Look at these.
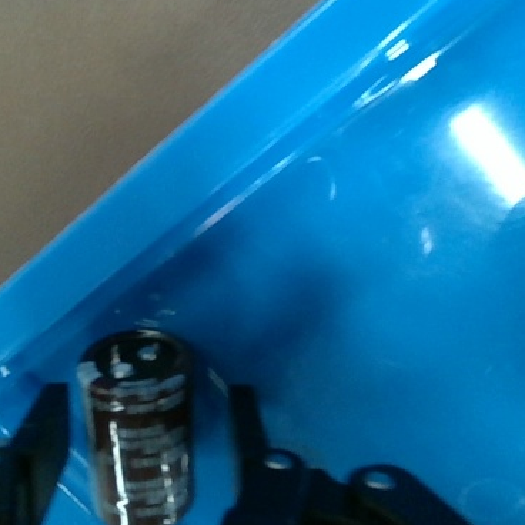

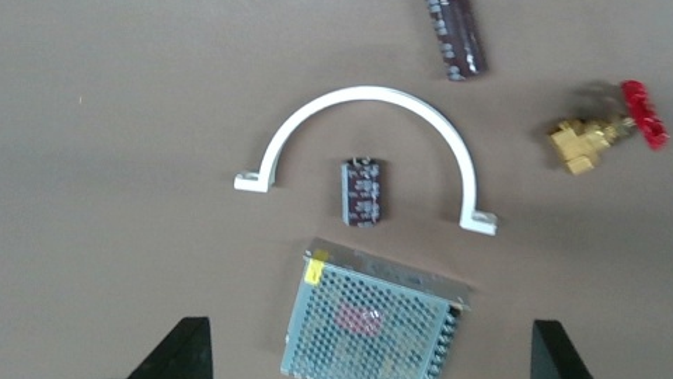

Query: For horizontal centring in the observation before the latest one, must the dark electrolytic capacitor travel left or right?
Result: right
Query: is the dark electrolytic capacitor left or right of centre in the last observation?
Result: right
